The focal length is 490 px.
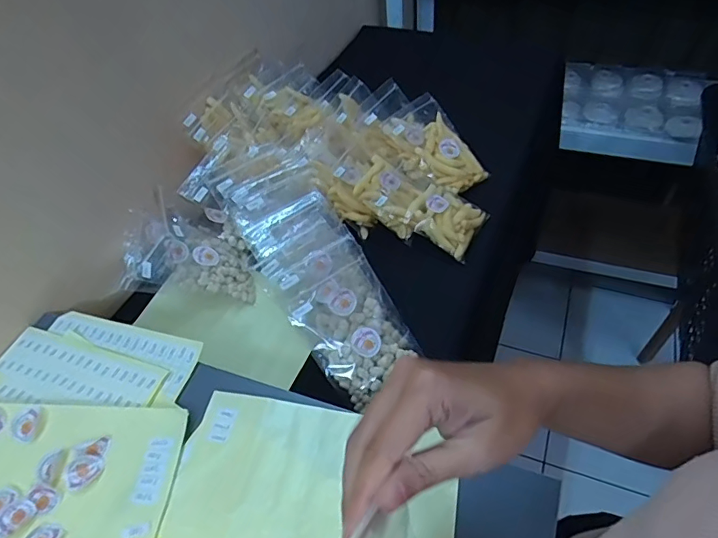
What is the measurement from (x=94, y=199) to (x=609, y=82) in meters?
1.217

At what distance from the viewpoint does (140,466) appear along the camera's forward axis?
390 millimetres

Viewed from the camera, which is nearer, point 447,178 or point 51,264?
point 51,264

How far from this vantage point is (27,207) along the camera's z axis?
0.492 m

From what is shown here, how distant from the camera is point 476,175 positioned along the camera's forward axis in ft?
2.173

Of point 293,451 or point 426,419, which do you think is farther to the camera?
point 293,451

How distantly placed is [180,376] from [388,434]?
0.281m

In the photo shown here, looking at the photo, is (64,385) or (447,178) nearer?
(64,385)

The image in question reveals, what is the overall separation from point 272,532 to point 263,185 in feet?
1.192

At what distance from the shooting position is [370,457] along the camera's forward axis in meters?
0.215

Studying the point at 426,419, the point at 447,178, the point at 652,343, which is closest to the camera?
the point at 426,419

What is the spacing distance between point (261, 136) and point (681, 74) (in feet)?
3.644

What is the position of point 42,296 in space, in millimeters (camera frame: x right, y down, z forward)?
(-316, 27, 505)

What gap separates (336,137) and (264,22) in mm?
859

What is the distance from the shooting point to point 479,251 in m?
0.609

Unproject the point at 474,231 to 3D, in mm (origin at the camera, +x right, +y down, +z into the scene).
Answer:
(144, -47, 600)

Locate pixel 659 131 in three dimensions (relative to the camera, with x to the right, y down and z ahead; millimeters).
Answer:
(690, -315, 1086)

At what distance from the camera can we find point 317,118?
649mm

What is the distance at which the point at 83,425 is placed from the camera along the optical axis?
41.2 cm

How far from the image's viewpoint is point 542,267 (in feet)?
5.116

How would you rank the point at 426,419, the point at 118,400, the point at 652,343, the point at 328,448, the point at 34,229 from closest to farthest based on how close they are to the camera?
the point at 426,419 < the point at 328,448 < the point at 118,400 < the point at 34,229 < the point at 652,343

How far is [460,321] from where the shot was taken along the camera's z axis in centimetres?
64.9

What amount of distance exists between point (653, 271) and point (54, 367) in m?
1.464
